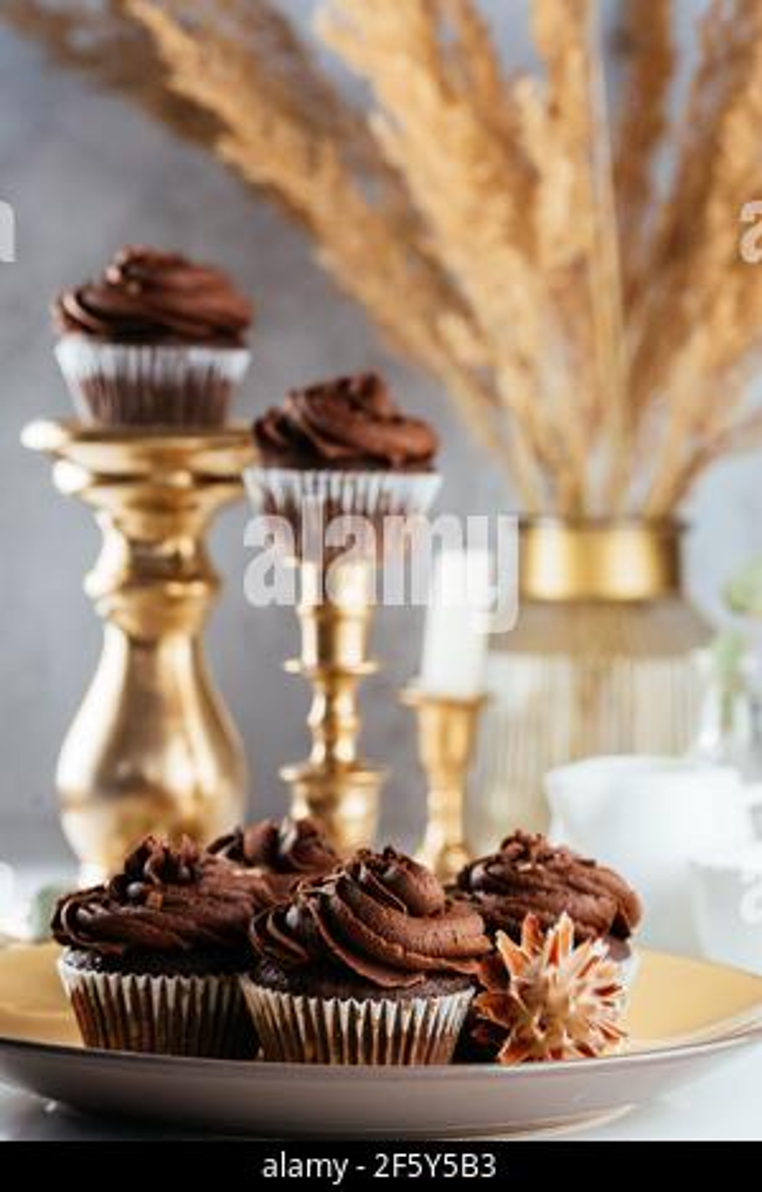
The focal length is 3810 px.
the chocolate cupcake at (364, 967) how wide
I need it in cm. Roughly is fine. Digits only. 7
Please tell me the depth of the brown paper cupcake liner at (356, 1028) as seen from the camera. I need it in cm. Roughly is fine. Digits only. 113
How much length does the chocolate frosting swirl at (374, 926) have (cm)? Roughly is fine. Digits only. 7
